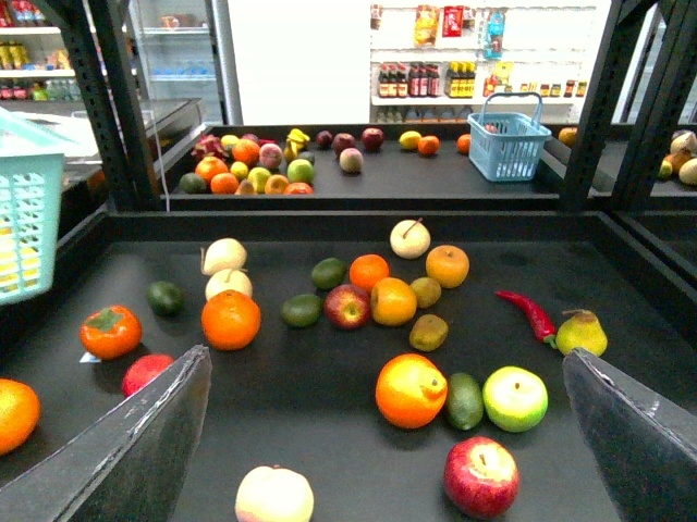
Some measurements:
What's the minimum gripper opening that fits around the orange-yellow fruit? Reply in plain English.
That'd be about 93 millimeters.

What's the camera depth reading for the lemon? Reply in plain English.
Depth: 1685 millimeters.

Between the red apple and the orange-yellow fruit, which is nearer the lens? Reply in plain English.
The nearer one is the red apple.

